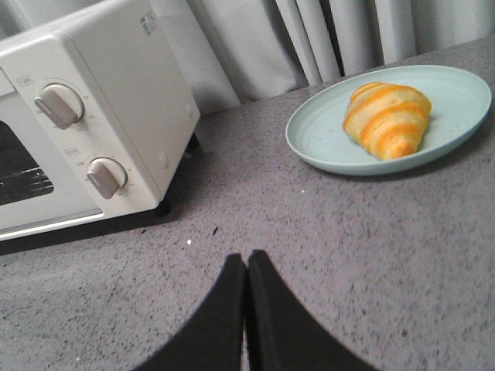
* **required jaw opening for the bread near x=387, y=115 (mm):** 76
